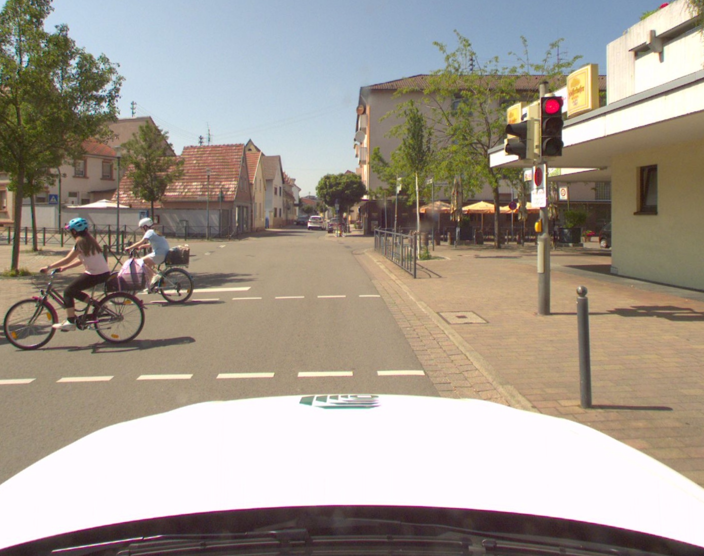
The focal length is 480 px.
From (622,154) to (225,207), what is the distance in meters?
31.4

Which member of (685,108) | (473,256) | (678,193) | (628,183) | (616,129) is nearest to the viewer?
(685,108)

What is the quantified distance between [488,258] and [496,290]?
6.45 m

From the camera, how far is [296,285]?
10.3 meters

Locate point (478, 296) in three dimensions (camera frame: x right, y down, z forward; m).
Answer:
(2.13, 0.28, 8.50)

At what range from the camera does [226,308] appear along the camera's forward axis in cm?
778

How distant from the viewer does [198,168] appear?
1565 inches

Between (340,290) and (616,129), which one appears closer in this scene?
(616,129)

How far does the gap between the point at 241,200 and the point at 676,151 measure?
34.1 m

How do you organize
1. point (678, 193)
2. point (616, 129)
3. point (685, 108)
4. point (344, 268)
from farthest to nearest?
1. point (344, 268)
2. point (678, 193)
3. point (616, 129)
4. point (685, 108)

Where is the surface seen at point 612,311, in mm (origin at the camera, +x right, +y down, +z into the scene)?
(3601, 423, 7041)

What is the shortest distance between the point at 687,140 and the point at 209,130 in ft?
128

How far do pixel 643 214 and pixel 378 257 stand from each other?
8496 millimetres

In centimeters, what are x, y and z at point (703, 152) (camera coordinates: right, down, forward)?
(620, -221, 863)

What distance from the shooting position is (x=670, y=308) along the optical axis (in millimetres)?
7284

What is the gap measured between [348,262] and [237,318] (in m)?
9.07

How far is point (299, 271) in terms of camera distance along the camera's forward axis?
13337mm

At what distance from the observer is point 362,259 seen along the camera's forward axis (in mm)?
17552

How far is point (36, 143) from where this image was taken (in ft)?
37.8

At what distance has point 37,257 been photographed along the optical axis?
60.4 ft

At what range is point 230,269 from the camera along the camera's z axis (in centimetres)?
1438

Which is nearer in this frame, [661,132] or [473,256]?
[661,132]

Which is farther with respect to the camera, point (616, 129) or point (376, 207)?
point (376, 207)
